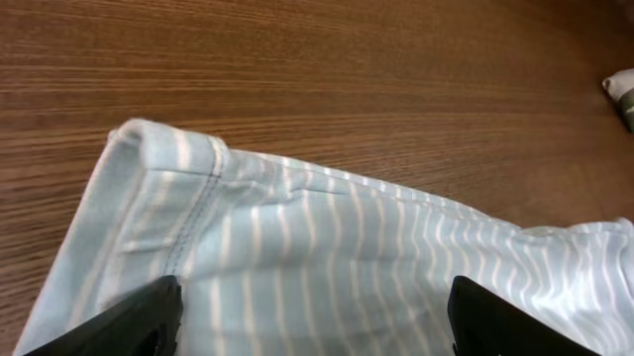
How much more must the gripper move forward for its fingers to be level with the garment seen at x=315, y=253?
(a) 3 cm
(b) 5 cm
(a) 3 cm
